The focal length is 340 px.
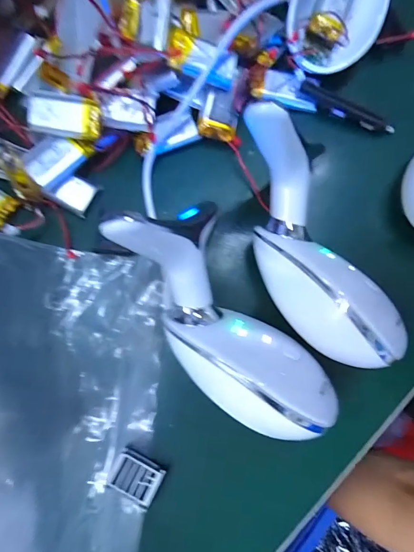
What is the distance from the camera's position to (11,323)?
0.576ft

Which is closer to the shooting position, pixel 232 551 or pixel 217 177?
pixel 232 551

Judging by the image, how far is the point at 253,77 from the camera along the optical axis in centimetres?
20.0

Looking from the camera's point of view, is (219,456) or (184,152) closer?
(219,456)

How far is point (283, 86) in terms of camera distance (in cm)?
20.5

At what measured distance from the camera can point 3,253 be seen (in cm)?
17.5

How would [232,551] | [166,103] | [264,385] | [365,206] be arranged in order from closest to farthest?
[264,385] < [232,551] < [166,103] < [365,206]

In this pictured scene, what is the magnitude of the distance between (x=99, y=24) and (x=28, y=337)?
0.171 metres

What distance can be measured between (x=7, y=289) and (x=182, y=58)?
14.9 centimetres

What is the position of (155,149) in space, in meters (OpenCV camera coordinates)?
(-0.029, -0.071, 0.194)

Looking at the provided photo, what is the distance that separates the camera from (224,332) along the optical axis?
5.91 inches

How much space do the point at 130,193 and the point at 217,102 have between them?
0.072m

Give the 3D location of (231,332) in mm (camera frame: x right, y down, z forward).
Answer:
(11, 25, 151)

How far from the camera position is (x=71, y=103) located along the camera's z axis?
175 mm

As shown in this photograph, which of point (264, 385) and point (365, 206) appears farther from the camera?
point (365, 206)

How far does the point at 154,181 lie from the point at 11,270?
0.308ft

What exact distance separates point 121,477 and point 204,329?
0.080 meters

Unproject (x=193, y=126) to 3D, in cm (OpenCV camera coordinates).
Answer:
(-0.8, -8.6, 19.8)

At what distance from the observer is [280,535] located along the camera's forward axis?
16.7 centimetres

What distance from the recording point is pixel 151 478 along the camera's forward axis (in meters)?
0.161

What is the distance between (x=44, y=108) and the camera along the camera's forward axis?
176 mm

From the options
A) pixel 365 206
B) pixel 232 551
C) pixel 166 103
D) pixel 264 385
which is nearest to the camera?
pixel 264 385

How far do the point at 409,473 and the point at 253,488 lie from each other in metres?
0.226
